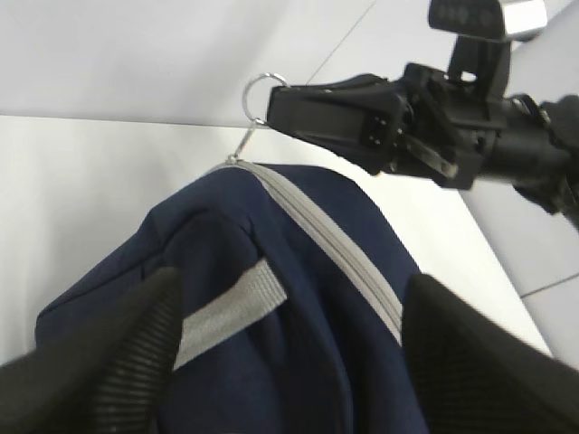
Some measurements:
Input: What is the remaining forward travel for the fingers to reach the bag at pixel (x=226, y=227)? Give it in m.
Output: Something like 0.072 meters.
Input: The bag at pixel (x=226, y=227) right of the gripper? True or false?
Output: false
